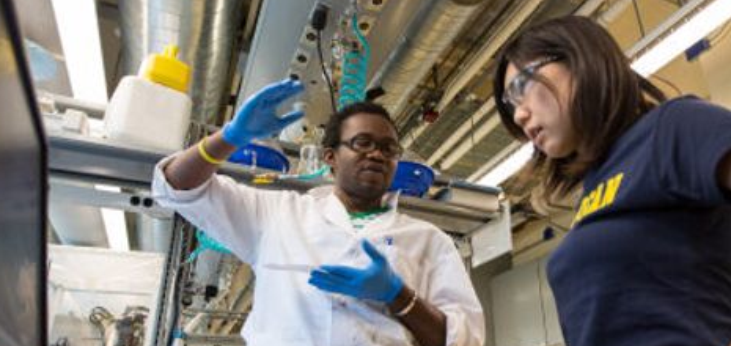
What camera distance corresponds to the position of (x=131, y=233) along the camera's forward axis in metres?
5.47

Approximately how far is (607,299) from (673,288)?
0.26 ft

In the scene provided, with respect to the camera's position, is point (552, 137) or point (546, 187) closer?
point (552, 137)

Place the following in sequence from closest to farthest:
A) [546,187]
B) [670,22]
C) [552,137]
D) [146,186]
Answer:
[552,137] < [546,187] < [146,186] < [670,22]

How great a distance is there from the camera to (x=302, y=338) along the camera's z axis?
1.12m

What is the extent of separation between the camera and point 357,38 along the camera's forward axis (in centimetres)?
205

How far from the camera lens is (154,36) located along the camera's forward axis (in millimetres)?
2394

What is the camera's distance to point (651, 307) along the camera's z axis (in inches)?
23.1

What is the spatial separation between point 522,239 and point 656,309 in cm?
584

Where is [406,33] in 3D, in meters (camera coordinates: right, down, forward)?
(0.19, -0.62, 2.48)

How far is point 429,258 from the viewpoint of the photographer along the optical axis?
1.38 m

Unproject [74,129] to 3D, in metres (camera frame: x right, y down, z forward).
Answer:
(-0.80, -0.11, 1.62)

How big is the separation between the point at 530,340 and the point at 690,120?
5.37m

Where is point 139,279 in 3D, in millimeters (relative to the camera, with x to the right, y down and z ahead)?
(-1016, 489, 2581)

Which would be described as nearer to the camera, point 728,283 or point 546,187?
point 728,283

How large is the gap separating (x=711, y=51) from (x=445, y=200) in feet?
7.40

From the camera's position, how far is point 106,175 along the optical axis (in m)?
1.72

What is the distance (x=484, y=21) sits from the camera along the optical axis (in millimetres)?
3354

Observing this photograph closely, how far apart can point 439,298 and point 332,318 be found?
0.93 feet

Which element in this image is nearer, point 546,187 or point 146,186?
point 546,187

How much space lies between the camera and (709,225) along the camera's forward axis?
1.96 feet

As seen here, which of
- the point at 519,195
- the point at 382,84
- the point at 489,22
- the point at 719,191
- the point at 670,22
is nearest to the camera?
the point at 719,191

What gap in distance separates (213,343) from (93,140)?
7.64 feet
